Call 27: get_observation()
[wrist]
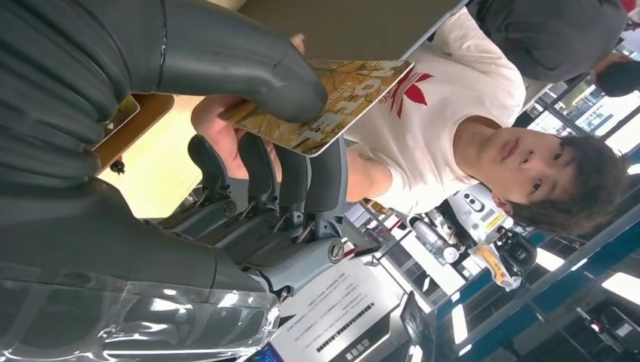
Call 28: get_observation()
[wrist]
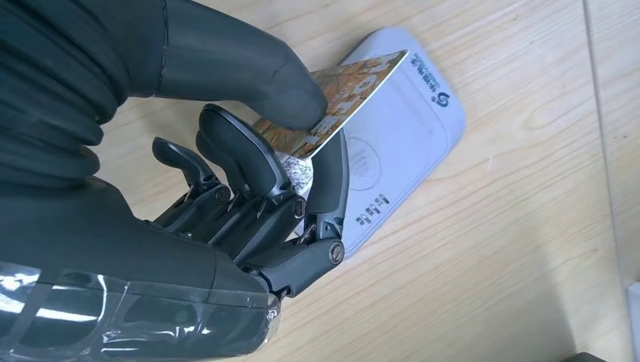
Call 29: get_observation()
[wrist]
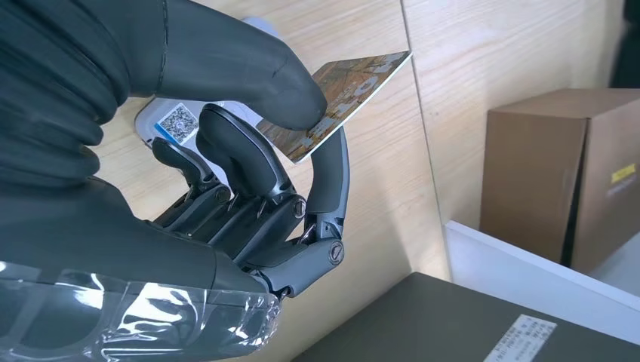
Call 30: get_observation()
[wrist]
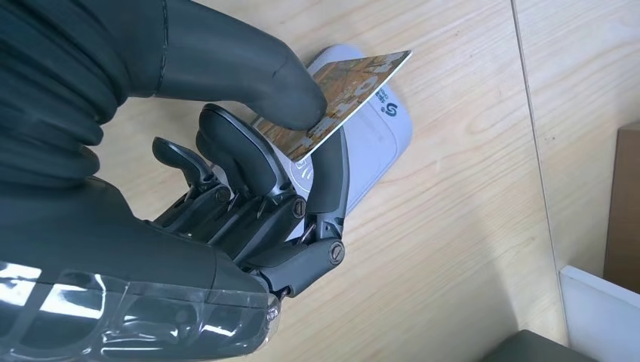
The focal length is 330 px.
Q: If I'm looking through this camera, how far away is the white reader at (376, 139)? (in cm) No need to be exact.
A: ~22 cm
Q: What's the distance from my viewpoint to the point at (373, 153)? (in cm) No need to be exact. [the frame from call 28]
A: ~19 cm
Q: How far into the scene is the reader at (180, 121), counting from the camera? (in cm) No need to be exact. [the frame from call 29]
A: ~24 cm
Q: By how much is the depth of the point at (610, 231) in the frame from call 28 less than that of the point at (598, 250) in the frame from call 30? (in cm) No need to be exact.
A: 9 cm
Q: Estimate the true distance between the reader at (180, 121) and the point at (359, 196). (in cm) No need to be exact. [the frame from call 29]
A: ~21 cm
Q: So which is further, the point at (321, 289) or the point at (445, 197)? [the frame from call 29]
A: The point at (445, 197)
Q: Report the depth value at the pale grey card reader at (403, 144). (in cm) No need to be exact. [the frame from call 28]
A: ~20 cm
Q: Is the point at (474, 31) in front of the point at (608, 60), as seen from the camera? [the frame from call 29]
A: Yes
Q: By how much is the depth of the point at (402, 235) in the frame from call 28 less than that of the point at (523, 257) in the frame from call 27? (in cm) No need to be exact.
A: 162 cm
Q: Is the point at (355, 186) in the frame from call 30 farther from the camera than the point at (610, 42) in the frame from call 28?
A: No
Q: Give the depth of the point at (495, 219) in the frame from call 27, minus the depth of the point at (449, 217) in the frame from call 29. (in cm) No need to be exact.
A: 131 cm
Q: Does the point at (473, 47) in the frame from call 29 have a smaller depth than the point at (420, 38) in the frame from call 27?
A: No
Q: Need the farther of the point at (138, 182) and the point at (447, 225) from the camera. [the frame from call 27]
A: The point at (447, 225)
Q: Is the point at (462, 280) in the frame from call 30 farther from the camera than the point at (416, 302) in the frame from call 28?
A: Yes
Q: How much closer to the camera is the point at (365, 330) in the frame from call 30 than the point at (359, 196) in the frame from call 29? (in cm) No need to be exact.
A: 9 cm
